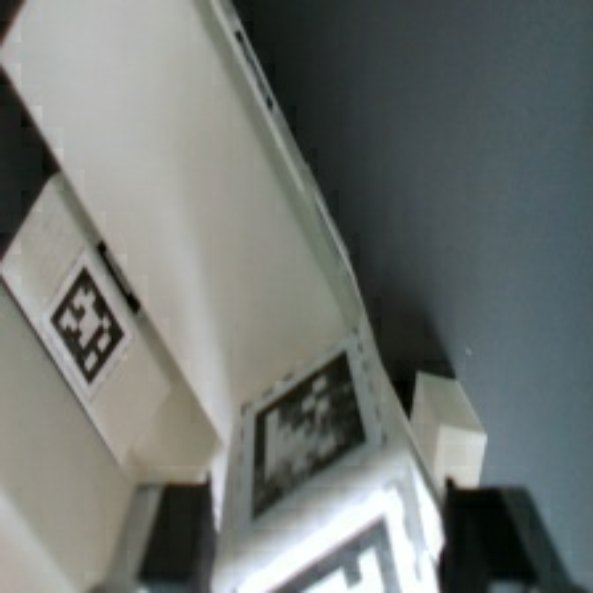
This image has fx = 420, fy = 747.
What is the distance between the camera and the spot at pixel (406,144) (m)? 0.178
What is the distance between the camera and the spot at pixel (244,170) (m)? 0.076
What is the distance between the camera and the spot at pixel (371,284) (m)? 0.188
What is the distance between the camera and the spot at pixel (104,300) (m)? 0.118
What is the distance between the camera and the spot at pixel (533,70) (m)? 0.175
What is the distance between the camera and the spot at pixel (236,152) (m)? 0.076
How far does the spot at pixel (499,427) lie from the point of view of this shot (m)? 0.204
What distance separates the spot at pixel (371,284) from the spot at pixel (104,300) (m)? 0.112
